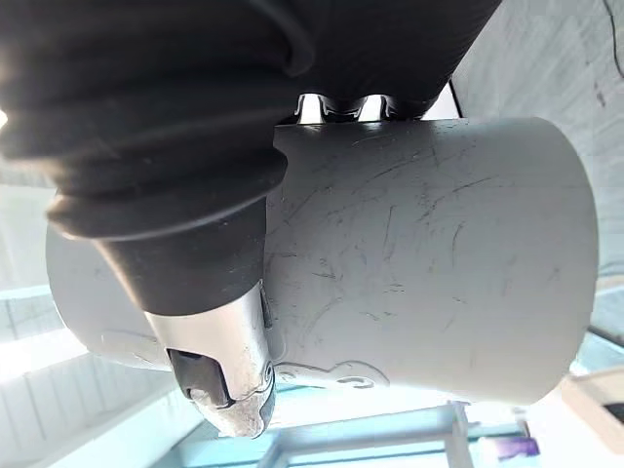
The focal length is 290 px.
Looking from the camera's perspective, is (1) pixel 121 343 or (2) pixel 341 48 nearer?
(2) pixel 341 48

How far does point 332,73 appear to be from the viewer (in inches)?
2.69

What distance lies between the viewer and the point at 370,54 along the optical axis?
63 mm

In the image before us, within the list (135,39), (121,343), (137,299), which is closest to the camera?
(135,39)

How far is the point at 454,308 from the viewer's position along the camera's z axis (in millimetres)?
71

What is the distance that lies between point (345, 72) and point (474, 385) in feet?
0.276

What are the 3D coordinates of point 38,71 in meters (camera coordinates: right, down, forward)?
(-0.034, -0.022, 0.038)

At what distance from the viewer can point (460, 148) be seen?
0.253 ft

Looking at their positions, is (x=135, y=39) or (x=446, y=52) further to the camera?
(x=446, y=52)

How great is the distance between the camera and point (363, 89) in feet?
0.244

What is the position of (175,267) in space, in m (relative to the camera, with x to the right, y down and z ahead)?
(-0.023, 0.004, 0.054)

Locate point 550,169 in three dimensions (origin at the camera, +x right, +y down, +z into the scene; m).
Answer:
(0.062, -0.019, 0.074)

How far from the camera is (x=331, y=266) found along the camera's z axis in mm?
75

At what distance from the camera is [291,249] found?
0.076 metres

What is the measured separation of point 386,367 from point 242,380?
0.038 m

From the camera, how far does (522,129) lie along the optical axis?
0.082 metres

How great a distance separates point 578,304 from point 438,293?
0.103 feet

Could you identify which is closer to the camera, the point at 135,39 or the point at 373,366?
the point at 135,39

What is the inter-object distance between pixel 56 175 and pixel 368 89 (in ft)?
0.224

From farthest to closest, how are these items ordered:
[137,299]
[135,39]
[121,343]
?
[121,343]
[137,299]
[135,39]

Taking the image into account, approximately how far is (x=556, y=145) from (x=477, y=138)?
2.0 cm

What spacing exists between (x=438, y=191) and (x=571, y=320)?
0.142 ft

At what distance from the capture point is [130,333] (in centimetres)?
8.7
